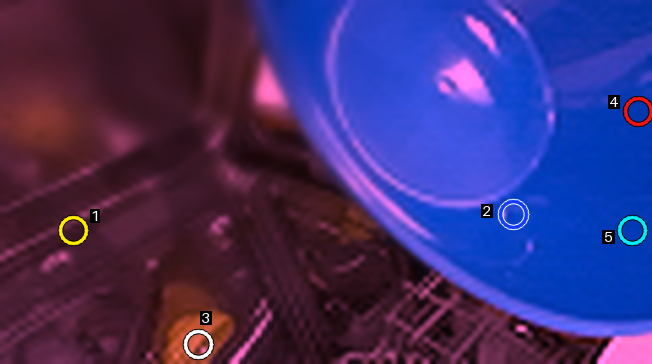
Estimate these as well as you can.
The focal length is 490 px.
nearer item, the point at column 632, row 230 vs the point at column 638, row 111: point at column 632, row 230
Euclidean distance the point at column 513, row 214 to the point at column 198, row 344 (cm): 62
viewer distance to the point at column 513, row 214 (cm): 17
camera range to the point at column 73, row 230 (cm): 57
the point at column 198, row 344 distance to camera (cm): 69
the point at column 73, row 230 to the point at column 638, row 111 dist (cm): 56
